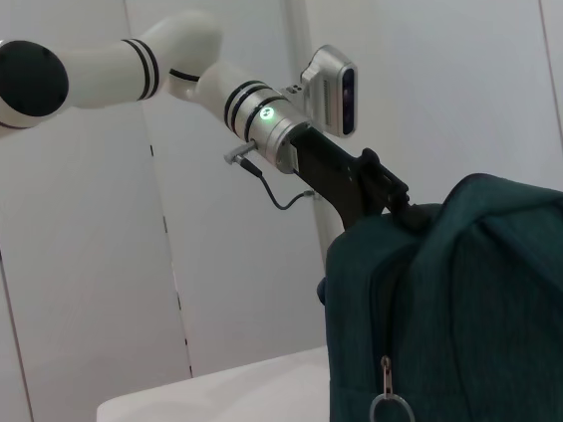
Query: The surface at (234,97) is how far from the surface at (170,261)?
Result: 73 cm
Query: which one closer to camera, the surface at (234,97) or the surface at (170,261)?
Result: The surface at (234,97)
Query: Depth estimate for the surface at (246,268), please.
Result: 125 cm
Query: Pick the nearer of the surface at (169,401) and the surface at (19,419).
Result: The surface at (169,401)
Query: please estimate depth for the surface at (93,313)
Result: 119 cm
